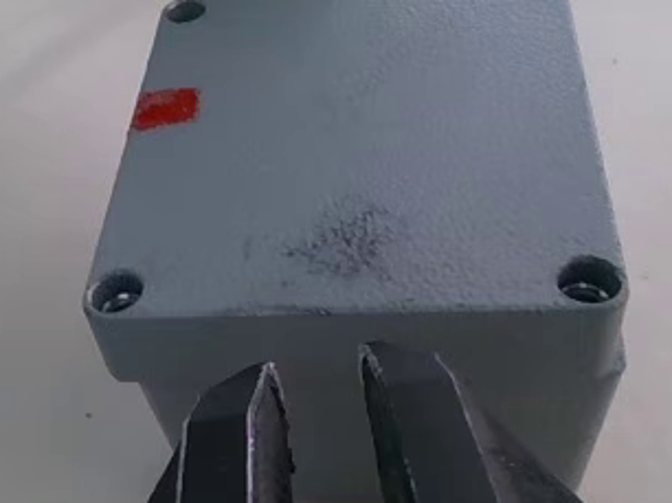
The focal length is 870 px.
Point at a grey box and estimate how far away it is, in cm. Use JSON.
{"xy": [361, 163], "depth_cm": 11.7}
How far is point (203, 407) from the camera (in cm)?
9.9
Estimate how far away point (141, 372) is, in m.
0.12
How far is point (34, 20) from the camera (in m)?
0.26
